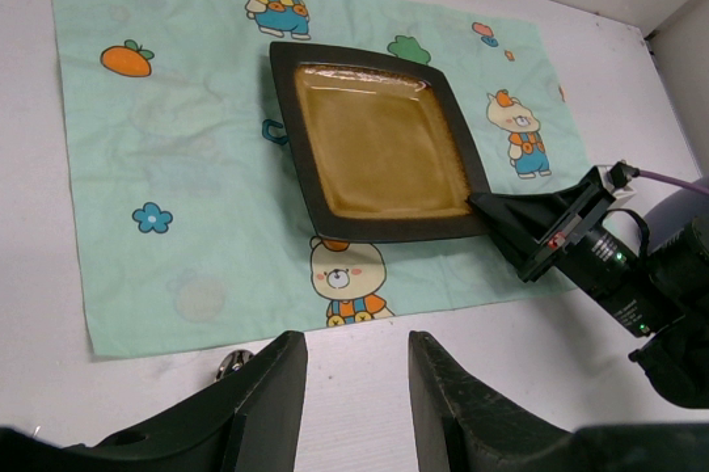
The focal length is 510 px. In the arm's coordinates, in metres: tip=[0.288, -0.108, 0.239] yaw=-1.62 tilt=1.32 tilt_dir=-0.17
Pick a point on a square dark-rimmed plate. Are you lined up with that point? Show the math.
Square dark-rimmed plate: pixel (378, 139)
Where the gripper would land if lowered vertically: (216, 433)
Gap right in the image: about 0.114 m
Gap up in the image: about 0.272 m
Image right, in the arm's axes = (cos(yaw), sin(yaw)) = (cos(-1.62), sin(-1.62)) = (-0.049, -0.999)
Image up, in the arm's axes = (-sin(yaw), cos(yaw)) = (0.999, -0.049)
Move = gap right * image right + gap up * image up = 0.114 * (-0.049, -0.999) + 0.272 * (0.999, -0.049) = (0.266, -0.127) m
Goal = tip + move = (0.288, -0.108) + (0.266, -0.127) = (0.554, -0.235) m
Length of the move = sqrt(0.266^2 + (-0.127)^2) = 0.295 m
Lined up (within 0.02 m)? 0.295 >= 0.02, so no
